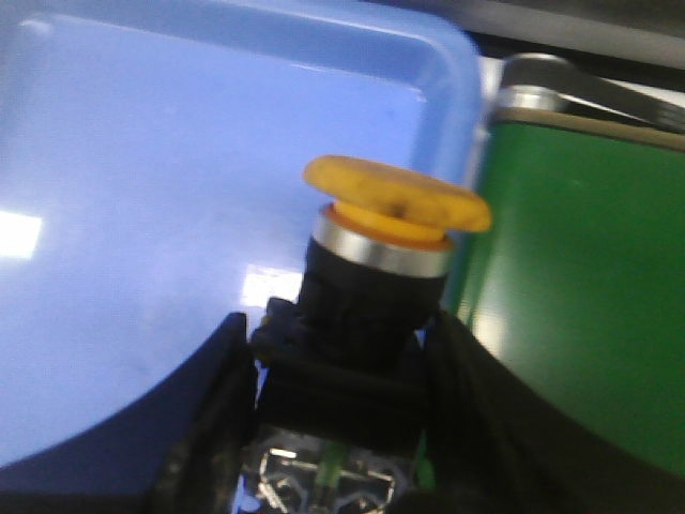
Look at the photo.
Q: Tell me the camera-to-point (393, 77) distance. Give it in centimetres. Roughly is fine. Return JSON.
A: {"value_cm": 27}
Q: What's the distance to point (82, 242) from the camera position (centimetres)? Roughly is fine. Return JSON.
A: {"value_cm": 27}
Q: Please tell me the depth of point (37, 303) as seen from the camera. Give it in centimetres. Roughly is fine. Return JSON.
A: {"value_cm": 26}
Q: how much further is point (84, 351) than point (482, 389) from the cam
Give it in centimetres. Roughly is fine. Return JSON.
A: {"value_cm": 17}
